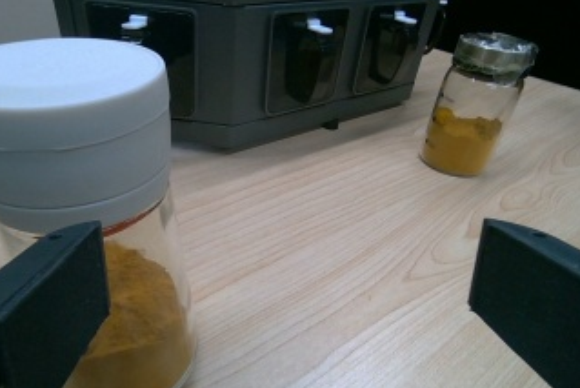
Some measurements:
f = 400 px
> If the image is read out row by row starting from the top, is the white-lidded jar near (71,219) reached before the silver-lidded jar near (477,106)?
No
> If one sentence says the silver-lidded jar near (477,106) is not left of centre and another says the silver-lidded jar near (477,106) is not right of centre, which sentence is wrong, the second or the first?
The second
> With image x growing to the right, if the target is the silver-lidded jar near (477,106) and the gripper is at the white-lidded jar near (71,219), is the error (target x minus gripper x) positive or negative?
Positive
